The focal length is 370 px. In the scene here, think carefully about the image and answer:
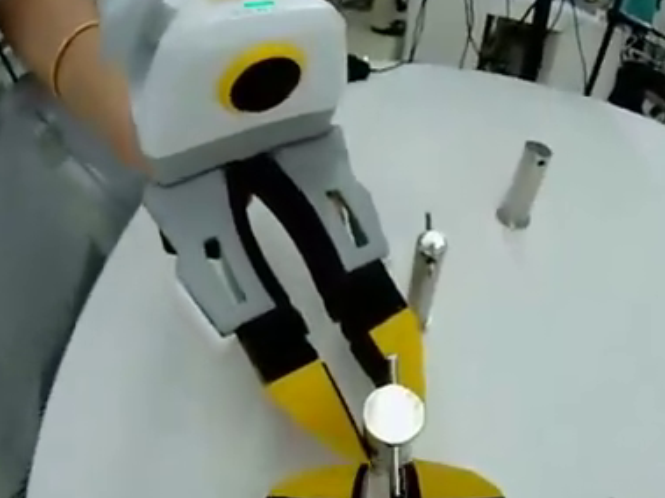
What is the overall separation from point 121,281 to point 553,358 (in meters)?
0.281

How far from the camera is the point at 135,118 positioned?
104mm

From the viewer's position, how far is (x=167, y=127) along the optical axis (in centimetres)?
10.0

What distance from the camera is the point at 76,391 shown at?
6.89 inches

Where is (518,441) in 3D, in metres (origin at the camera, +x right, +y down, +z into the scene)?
(0.090, 0.092, 0.146)

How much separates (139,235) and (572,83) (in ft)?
6.780

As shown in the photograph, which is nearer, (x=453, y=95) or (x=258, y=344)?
(x=258, y=344)

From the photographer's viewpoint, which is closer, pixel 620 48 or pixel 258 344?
pixel 258 344

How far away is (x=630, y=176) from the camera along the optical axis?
30.0 centimetres

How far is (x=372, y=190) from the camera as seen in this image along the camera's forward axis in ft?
0.907

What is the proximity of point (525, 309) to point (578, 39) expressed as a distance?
6.320ft

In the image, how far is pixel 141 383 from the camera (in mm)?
180

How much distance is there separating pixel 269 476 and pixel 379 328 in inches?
3.51

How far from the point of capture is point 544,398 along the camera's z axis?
0.159 meters

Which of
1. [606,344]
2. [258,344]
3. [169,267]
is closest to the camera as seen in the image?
[258,344]

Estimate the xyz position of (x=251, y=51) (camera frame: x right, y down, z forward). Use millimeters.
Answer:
(-23, -54, 89)

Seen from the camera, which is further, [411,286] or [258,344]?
[411,286]

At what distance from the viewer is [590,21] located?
124.6 cm

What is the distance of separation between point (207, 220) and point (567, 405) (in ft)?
0.635

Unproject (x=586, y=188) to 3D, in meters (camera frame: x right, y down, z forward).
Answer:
(0.229, -0.064, 0.280)

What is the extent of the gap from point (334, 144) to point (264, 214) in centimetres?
12.5

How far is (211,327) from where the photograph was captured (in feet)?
0.664

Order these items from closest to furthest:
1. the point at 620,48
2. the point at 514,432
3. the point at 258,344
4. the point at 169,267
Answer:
1. the point at 258,344
2. the point at 514,432
3. the point at 169,267
4. the point at 620,48
